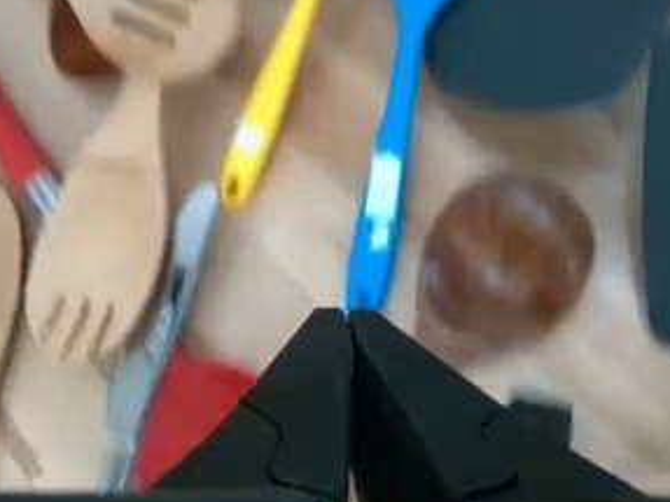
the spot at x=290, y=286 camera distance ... 321 millimeters.
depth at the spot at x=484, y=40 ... 311 millimeters.
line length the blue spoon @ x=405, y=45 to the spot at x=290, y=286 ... 113 millimeters.
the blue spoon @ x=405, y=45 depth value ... 321 millimeters.
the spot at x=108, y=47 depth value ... 338 millimeters.
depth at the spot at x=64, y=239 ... 323 millimeters.
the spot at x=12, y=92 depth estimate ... 384 millimeters.
